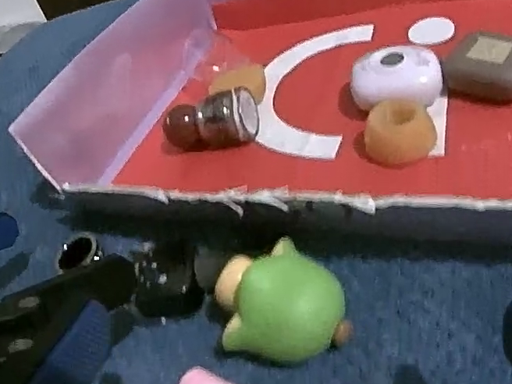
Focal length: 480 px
Were both items moved onto the same ray from the camera without changing their distances, which would be the occluded one, the rounded white-pink camera-like toy at [396, 72] or the green toy at [287, 301]?
Answer: The rounded white-pink camera-like toy
Would you need to add to the rounded white-pink camera-like toy at [396, 72]'s x-coordinate to reach the centre's x?
Answer: No
Suppose a hand passes sideways just in front of the lens, blocking the rounded white-pink camera-like toy at [396, 72] earlier than the green toy at [287, 301]. From which side, right or left, did it enter?
Answer: Right
In a coordinate system for this image where y increases upward, would the green toy at [287, 301] get a higher y value than the rounded white-pink camera-like toy at [396, 72]?
Answer: No
